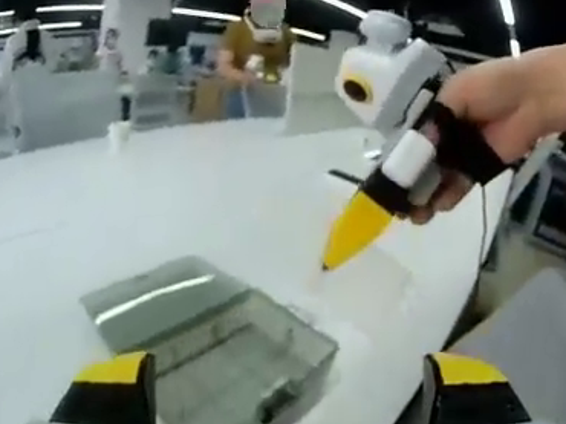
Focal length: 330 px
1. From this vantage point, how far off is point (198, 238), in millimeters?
about 505 millimeters
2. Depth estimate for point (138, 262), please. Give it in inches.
about 16.8 inches
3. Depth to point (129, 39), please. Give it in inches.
about 152.8 inches
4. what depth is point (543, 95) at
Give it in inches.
about 7.0 inches
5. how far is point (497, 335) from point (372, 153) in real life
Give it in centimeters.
about 93.7 centimeters
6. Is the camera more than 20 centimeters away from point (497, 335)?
yep
